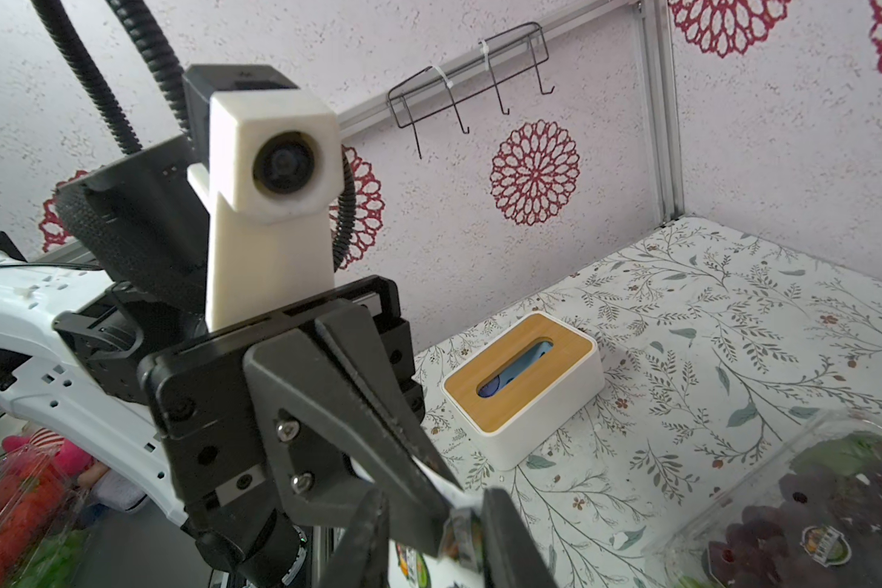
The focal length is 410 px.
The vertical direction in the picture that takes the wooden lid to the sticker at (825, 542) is down.
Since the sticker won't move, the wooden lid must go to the right in the image to meet it.
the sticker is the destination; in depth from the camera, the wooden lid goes closer
